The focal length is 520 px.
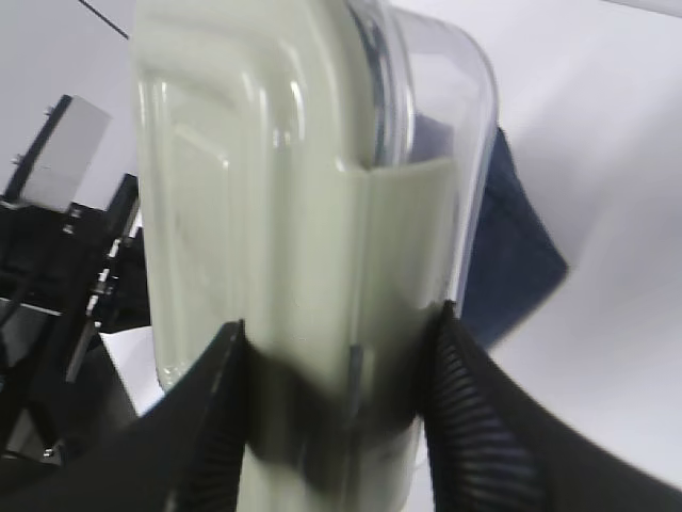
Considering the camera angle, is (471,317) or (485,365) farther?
(471,317)

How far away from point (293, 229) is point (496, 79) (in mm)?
488

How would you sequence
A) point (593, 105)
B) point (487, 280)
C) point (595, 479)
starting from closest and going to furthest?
point (595, 479) → point (487, 280) → point (593, 105)

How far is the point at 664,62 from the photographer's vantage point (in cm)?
43.8

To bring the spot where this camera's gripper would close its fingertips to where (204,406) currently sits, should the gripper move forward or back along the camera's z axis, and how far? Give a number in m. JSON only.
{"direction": "back", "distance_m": 0.042}

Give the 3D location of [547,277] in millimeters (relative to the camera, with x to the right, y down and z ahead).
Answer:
(151, 31, 390)

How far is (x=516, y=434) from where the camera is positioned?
7.3 cm

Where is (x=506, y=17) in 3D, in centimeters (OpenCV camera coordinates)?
(17.2, -23.1, 55.7)

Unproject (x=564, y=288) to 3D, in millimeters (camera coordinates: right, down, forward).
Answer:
(171, 40, 406)

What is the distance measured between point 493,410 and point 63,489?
0.058m

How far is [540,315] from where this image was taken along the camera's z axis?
0.406 meters

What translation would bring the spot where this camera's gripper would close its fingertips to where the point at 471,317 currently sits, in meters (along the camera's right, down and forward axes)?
(0.084, 0.027, 0.219)

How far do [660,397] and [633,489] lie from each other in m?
0.343

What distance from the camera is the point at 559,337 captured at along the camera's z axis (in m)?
0.393

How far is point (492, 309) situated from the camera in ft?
1.169

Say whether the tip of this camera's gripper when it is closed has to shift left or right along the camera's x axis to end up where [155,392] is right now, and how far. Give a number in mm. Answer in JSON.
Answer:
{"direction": "left", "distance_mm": 221}

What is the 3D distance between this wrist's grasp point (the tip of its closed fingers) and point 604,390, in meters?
0.313

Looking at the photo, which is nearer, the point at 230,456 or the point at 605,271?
the point at 230,456

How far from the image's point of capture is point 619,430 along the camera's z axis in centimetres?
35.0

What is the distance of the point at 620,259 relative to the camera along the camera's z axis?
0.393 m

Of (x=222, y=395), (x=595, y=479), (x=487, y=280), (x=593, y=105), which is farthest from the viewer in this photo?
(x=593, y=105)

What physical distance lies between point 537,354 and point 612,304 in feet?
0.211

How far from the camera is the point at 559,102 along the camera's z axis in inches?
18.80

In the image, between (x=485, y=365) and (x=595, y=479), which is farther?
(x=485, y=365)

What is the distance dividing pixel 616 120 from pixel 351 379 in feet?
1.417

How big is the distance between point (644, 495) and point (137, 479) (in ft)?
0.189

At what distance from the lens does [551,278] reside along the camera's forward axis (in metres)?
0.396
